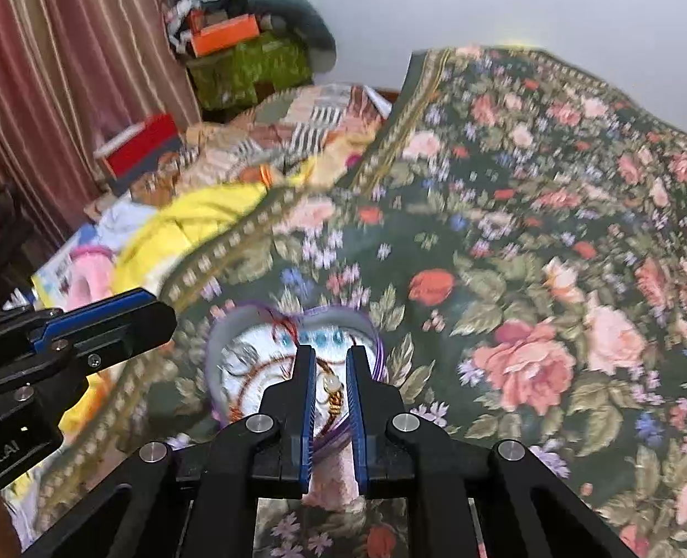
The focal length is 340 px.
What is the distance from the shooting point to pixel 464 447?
72 mm

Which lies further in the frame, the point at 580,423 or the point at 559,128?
the point at 559,128

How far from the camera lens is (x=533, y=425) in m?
0.14

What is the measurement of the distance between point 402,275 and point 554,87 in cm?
54.1

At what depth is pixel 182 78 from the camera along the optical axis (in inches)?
51.48

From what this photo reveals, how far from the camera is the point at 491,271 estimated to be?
205 mm

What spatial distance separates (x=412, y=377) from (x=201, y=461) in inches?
5.54

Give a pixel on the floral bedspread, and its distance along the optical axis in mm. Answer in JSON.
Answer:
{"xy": [557, 239], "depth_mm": 244}

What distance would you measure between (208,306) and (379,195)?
0.820ft

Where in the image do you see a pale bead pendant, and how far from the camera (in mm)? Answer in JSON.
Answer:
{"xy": [330, 389], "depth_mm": 172}

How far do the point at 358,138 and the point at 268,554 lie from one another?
0.59 m

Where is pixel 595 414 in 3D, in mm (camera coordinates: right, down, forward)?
(138, 74, 138)

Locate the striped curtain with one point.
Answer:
(31, 46)

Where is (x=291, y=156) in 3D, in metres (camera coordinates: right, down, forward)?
(-0.121, -0.290, 0.768)

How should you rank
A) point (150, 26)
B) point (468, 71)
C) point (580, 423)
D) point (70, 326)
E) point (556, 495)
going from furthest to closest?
1. point (150, 26)
2. point (468, 71)
3. point (580, 423)
4. point (70, 326)
5. point (556, 495)

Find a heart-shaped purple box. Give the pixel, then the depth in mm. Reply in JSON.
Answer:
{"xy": [247, 328], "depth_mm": 201}

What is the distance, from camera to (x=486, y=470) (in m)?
0.06

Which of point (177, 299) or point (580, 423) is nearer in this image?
point (580, 423)

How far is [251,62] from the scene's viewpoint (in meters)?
1.16

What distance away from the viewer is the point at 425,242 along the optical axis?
235 mm

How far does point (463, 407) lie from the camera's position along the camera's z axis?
0.539ft
